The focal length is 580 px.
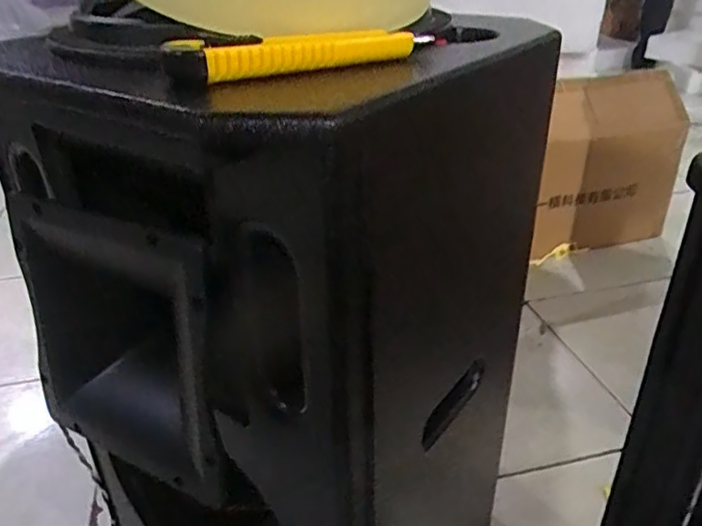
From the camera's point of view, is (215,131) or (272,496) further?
(272,496)

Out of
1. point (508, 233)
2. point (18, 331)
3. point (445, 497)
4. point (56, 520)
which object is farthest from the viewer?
point (18, 331)

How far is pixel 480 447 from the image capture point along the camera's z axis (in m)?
0.562

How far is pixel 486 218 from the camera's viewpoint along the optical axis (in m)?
0.422

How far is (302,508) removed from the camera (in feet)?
1.335

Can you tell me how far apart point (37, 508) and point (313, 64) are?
2.412 ft

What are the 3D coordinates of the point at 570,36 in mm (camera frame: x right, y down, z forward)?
(495, -509, 1309)

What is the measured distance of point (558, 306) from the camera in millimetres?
1173

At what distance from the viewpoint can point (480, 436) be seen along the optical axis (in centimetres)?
54.7

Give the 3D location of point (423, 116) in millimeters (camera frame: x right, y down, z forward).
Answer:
(36, -73, 290)

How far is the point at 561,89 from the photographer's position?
116.7 cm

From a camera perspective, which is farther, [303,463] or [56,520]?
[56,520]

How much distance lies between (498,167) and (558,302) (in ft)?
2.813

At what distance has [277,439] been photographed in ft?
1.274

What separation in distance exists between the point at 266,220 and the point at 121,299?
0.157m

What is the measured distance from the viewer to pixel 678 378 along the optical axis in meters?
0.227

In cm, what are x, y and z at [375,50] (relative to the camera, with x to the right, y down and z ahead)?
(1.3, -11.8, 32.4)

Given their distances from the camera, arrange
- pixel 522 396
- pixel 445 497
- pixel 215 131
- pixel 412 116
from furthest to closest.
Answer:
pixel 522 396
pixel 445 497
pixel 412 116
pixel 215 131

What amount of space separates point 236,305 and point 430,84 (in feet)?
0.591

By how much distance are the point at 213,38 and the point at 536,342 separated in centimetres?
89.3

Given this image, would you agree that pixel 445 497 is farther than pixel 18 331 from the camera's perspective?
No

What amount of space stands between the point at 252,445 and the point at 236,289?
118 millimetres

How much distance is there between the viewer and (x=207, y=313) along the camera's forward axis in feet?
1.254
